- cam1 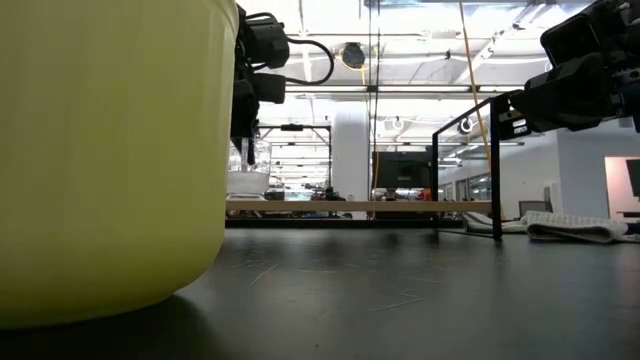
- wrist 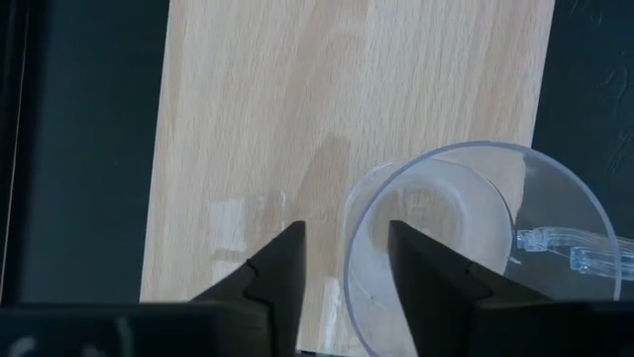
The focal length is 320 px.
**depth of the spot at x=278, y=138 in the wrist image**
17.3 centimeters

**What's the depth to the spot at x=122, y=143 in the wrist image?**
22.0 centimeters

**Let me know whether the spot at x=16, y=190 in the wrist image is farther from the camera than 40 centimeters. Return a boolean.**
false

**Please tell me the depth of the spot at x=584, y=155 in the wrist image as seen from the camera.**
17.4 centimeters

